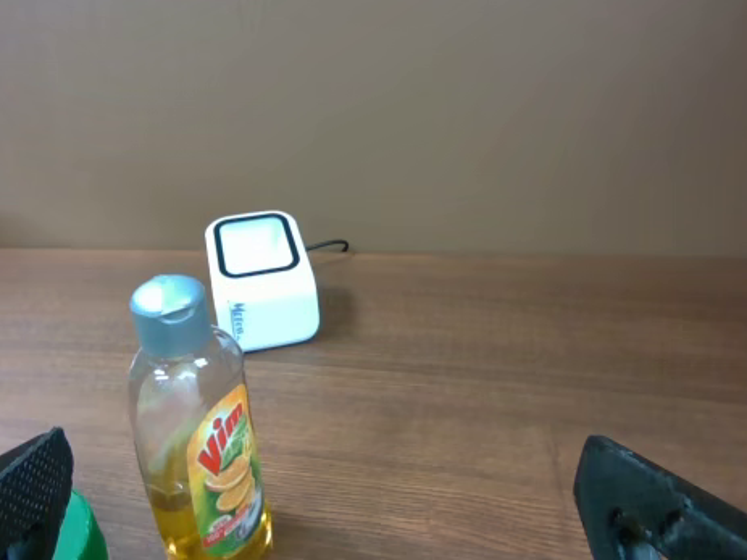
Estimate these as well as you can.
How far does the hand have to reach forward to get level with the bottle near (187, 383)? 11 centimeters in the pointing direction.
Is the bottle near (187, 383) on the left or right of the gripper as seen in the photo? Left, I think.
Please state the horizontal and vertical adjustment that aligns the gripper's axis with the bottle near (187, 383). It's 6 centimeters to the left and 7 centimeters down.
